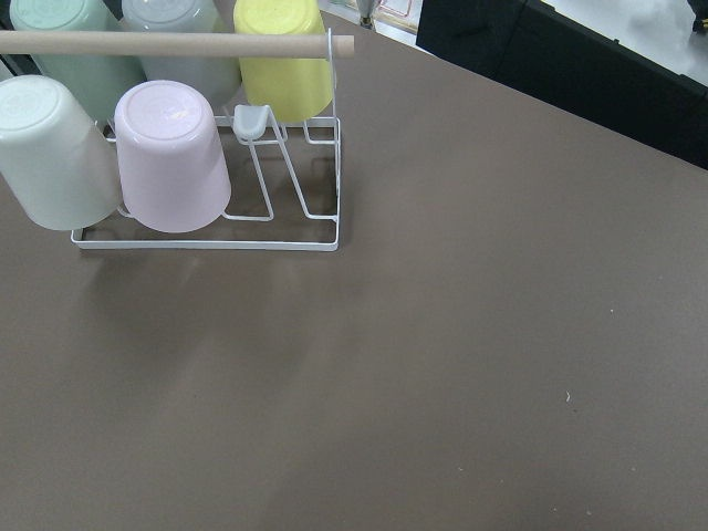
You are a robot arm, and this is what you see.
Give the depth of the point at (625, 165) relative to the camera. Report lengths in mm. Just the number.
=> 486
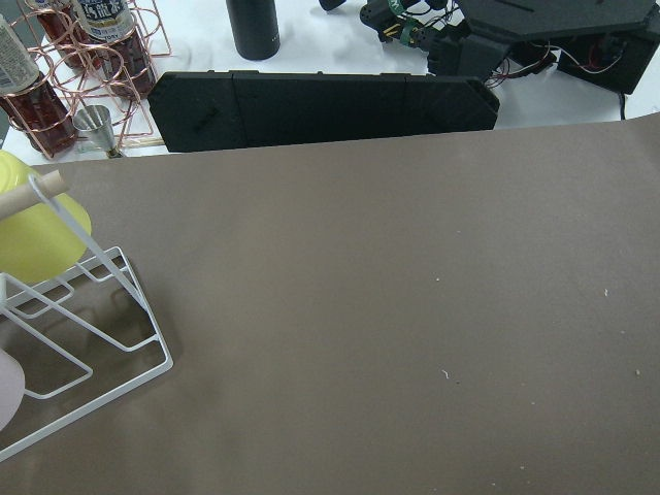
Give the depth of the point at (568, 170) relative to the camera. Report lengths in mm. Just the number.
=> 493
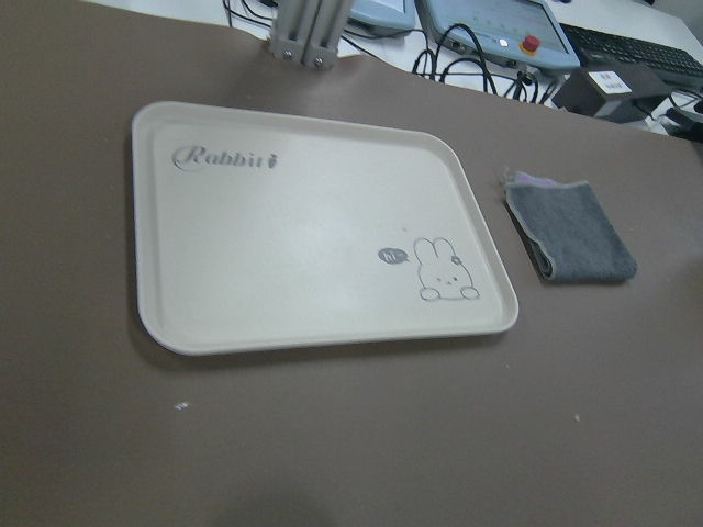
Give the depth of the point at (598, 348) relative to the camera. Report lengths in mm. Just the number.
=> 469
